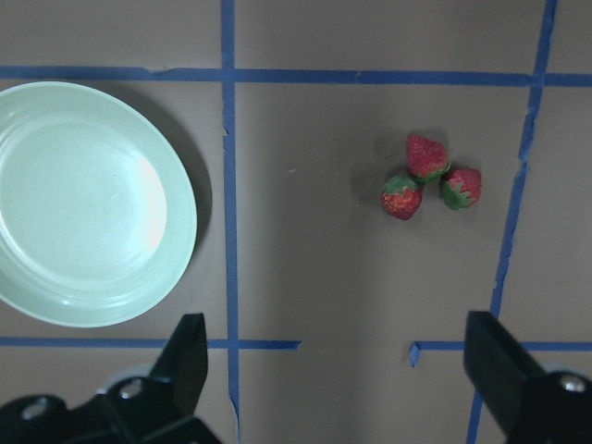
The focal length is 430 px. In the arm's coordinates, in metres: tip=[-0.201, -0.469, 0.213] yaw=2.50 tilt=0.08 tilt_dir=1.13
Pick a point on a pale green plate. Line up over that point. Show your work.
Pale green plate: at (99, 213)
Where the gripper would land: (318, 196)
Error right in the image ≈ -0.182 m
Error up in the image ≈ -0.009 m
Image right, in the arm's axes = (cos(yaw), sin(yaw)) = (cos(2.50), sin(2.50)) = (-0.801, 0.598)
Image up, in the arm's axes = (-sin(yaw), cos(yaw)) = (-0.598, -0.801)
Move = error right × image right + error up × image up = -0.182 × (-0.801, 0.598) + (-0.009) × (-0.598, -0.801) = (0.151, -0.102) m
Target = tip + move = (-0.201, -0.469) + (0.151, -0.102) = (-0.050, -0.571) m
Distance to move = √(0.151² + (-0.102)²) = 0.182 m
Lined up before the move (within 0.02 m)? 0.182 ≥ 0.02, so no
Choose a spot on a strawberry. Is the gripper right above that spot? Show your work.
Strawberry: at (428, 164)
Where the gripper would land: (318, 196)
Error right in the image ≈ 0.083 m
Error up in the image ≈ 0.029 m
Image right, in the arm's axes = (cos(yaw), sin(yaw)) = (cos(2.50), sin(2.50)) = (-0.801, 0.598)
Image up, in the arm's axes = (-sin(yaw), cos(yaw)) = (-0.598, -0.801)
Move = error right × image right + error up × image up = 0.083 × (-0.801, 0.598) + 0.029 × (-0.598, -0.801) = (-0.084, 0.026) m
Target = tip + move = (-0.201, -0.469) + (-0.084, 0.026) = (-0.285, -0.443) m
Distance to move = √((-0.084)² + 0.026²) = 0.088 m
Lined up (within 0.02 m)? 0.088 ≥ 0.02, so no
